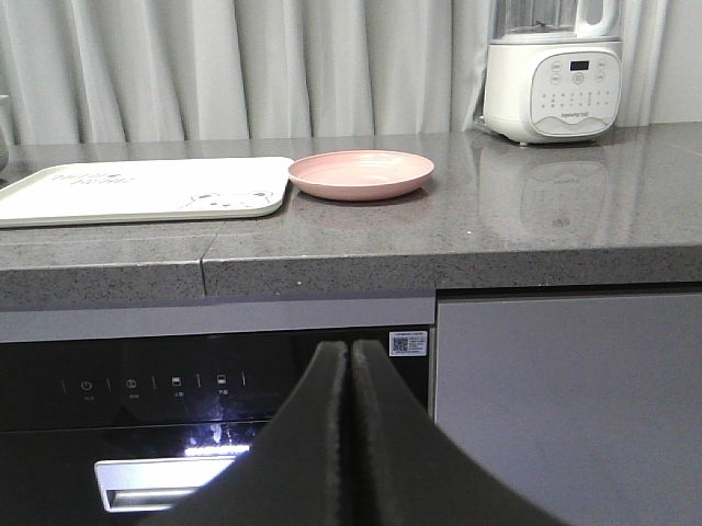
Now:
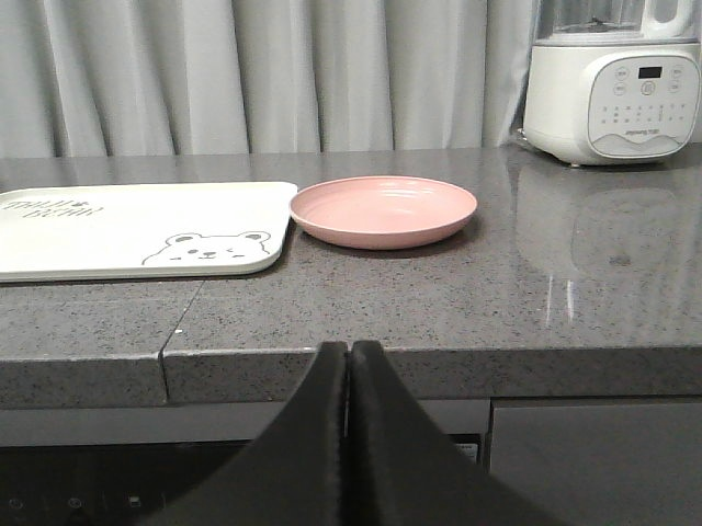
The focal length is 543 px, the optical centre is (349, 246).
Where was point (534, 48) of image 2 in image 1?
[490, 47]
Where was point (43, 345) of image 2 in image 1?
[115, 258]
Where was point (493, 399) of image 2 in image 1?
[437, 296]
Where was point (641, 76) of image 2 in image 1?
[572, 68]
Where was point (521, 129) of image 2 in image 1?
[482, 116]
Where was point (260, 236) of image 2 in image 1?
[265, 194]
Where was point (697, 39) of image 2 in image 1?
[619, 38]
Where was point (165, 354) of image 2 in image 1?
[204, 261]
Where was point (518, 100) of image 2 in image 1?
[479, 91]
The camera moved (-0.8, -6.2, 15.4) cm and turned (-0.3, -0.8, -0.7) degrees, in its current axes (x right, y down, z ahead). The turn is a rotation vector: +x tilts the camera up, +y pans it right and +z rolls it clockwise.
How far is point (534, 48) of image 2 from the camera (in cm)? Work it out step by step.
Match in image 1: (490, 47)
Lens distortion: small
With the camera's turn undone = (490, 47) rotated by (0.3, 0.8, 0.7) degrees = (501, 45)
Parallax in x = 501 − 534 = -33 px
Pixels from centre = 501 − 349 = 152 px
Depth = (focal length × move right − pixels from centre × move ahead) ÷ parallax = (543 × (-0.8) − 152 × 15.4) ÷ (-33) = (-434.4 − 2340.8) ÷ (-33) = -2775.2 ÷ (-33) = 84.1 cm
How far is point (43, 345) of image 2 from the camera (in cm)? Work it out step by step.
Match in image 1: (115, 258)
Lens distortion: small
With the camera's turn undone = (115, 258) rotated by (0.3, 0.8, 0.7) degrees = (124, 252)
Parallax in y = 252 − 345 = -93 px
Pixels from centre = 252 − 246 = 6 px
Depth = (focal length × move down − pixels from centre × move ahead) ÷ parallax = (543 × (-6.2) − 6 × 15.4) ÷ (-93) = (-3366.6 − 92.4) ÷ (-93) = -3459 ÷ (-93) = 37.2 cm
